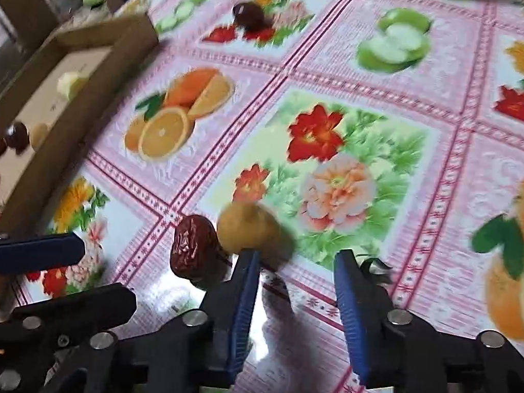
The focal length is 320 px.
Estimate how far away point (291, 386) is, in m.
0.11
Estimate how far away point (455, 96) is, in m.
0.17
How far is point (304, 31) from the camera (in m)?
0.23
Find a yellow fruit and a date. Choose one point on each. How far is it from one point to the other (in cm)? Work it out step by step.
Yellow fruit: pixel (246, 227), depth: about 12.9 cm
Date: pixel (194, 251), depth: about 12.9 cm
Difference across the image: about 2.6 cm
Depth difference = 12.9 - 12.9 = 0.0 cm
Total distance = sqrt(difference across the image^2 + depth difference^2) = sqrt(2.6^2 + 0.0^2) = 2.6 cm
